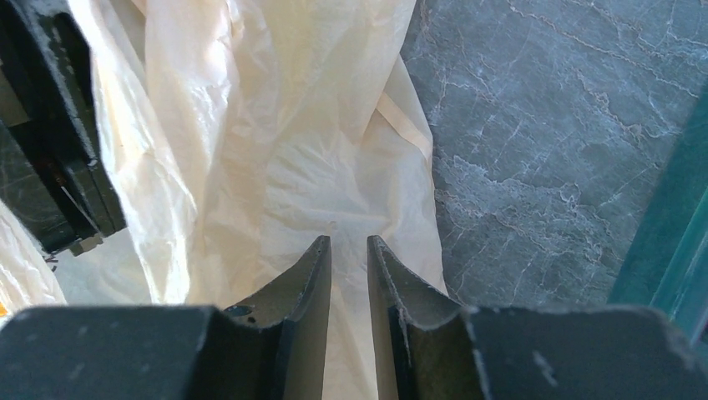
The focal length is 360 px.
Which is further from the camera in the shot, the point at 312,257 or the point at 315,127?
the point at 315,127

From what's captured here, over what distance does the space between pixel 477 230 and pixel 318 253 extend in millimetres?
122

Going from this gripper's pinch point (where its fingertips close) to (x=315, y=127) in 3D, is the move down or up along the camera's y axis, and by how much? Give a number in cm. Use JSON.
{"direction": "up", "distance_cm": 6.0}

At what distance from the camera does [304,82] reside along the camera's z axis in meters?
0.203

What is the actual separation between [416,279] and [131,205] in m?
0.103

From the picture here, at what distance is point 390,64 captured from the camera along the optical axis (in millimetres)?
199

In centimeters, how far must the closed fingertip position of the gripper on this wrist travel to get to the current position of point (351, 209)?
6.2

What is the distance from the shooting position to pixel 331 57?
0.202 meters

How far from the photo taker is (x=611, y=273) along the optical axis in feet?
0.645

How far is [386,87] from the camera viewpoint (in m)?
0.205

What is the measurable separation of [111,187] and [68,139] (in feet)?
0.066

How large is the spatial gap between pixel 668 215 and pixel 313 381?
0.672 feet

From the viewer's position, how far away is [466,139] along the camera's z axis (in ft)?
0.670

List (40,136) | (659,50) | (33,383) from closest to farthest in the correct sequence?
(33,383), (40,136), (659,50)

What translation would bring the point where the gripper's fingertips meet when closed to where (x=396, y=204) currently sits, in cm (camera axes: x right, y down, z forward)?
(2.7, -1.5, 5.6)

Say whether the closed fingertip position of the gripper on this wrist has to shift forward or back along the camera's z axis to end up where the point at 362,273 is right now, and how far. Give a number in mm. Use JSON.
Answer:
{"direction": "forward", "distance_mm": 63}

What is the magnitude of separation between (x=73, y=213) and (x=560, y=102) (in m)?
0.228

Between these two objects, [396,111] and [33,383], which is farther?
[396,111]

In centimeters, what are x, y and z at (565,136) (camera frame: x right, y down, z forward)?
(11.5, -3.5, 19.4)

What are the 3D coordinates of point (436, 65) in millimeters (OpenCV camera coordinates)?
(47, -77, 203)

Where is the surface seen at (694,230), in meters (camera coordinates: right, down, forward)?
(0.112, 0.009, 0.117)

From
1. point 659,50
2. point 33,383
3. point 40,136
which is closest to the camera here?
point 33,383

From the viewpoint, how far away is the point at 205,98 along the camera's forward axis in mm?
156

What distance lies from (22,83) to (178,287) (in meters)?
0.078

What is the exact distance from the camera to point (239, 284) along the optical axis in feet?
0.646

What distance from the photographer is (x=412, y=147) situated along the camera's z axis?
0.206 metres
